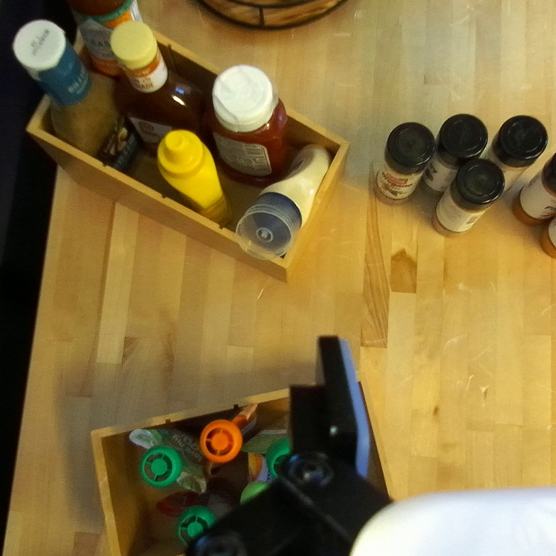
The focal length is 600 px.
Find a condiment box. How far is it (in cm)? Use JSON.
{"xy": [139, 189], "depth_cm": 57.2}
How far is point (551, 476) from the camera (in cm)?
60.1
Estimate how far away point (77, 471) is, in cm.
62.9
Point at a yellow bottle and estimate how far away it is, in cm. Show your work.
Location: (184, 157)
Edges: (180, 192), (214, 163)
Span in pixels = sqrt((214 - 180)^2 + (192 - 163)^2) = 45 px
Real span: about 4.1 cm
Distance from the camera = focal length * real span / span in pixels = 600 * 4.1 / 45 = 54.7 cm
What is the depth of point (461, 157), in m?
0.553
